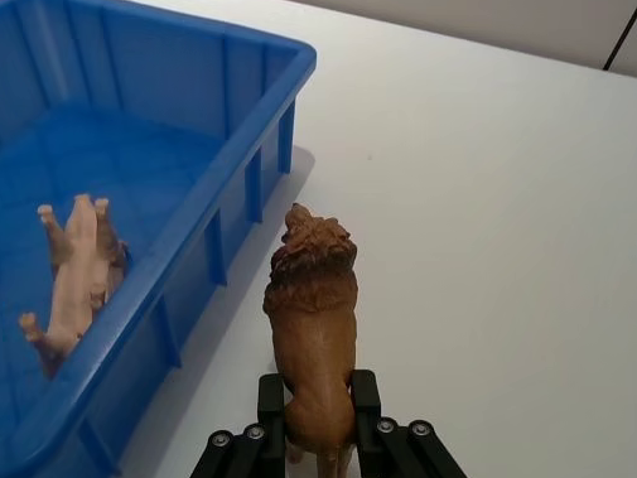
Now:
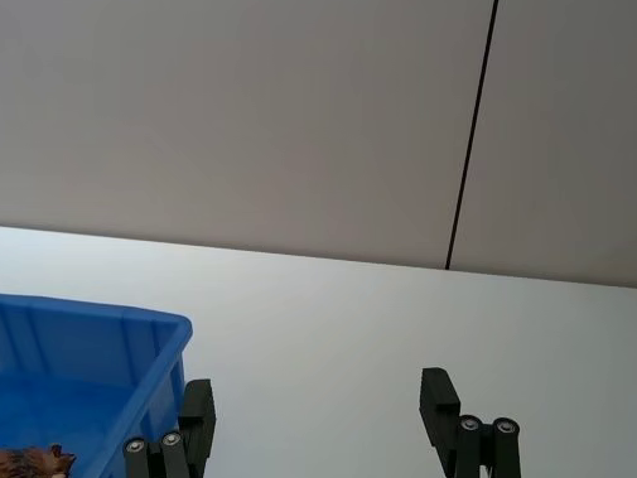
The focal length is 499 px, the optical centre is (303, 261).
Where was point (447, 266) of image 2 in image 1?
[607, 66]
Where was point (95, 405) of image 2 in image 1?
[180, 151]
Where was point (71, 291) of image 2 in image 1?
hidden
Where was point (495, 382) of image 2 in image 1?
out of view
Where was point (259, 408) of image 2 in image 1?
[376, 184]
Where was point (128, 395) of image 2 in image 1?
[218, 146]
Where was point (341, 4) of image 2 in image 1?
out of view
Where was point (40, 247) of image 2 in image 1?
out of view
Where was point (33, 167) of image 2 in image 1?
out of view
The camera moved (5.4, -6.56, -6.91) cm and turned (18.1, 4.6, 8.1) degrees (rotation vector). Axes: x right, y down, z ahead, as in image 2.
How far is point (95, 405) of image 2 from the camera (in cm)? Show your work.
Same point in image 1: (180, 151)
Lens distortion: small
Corrected for the turn = (180, 151) rotated by (-18.1, -4.6, -8.1) degrees = (135, 331)
Disparity in y = 331 - 405 = -74 px
Pixels from centre = 331 - 261 = 70 px
Depth = (focal length * move down - pixels from centre * move ahead) / disparity = (499 * (-6.56) - 70 * (-6.91)) / (-74) = (-3273.44 - (-483.7)) / (-74) = -2789.74 / (-74) = 37.7 cm
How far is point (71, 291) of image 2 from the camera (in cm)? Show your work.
Same point in image 1: hidden, so can't triangulate
Estimated depth ~ 50.9 cm
